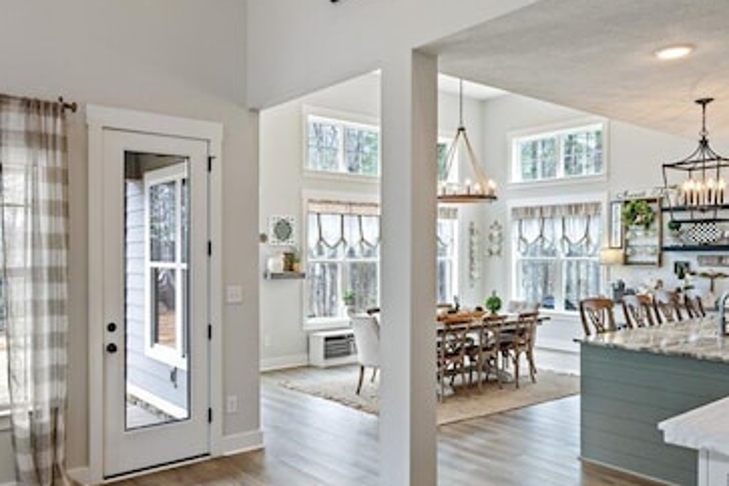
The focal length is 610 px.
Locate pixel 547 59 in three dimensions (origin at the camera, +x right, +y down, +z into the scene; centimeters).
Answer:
(101, -102, 359)

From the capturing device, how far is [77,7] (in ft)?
12.6

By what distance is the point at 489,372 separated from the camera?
7.35 meters

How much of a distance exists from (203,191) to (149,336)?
111 cm

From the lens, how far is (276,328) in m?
8.06

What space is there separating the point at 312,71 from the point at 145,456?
2.85 metres

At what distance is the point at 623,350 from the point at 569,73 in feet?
6.32

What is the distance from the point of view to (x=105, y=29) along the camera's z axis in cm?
395

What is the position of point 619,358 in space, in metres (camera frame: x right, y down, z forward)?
(1.78, 0.82, 4.43)

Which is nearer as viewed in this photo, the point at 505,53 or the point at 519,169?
the point at 505,53

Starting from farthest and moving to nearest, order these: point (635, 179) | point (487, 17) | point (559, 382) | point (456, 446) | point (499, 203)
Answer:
1. point (499, 203)
2. point (635, 179)
3. point (559, 382)
4. point (456, 446)
5. point (487, 17)

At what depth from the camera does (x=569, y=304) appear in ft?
31.7

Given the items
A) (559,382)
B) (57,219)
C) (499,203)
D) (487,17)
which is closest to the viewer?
(487,17)

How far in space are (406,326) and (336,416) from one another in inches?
106

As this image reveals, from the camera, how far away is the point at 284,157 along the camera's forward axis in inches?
324

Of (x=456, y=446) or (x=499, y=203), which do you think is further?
(x=499, y=203)

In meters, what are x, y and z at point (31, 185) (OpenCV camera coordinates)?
(-1.96, -0.34, 3.45)

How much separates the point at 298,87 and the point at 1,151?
6.23 feet

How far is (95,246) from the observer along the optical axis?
12.6 feet

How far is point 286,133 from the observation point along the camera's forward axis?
8.26 m

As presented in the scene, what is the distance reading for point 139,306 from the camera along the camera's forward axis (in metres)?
4.09

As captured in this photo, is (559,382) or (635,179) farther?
(635,179)

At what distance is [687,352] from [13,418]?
13.8 ft
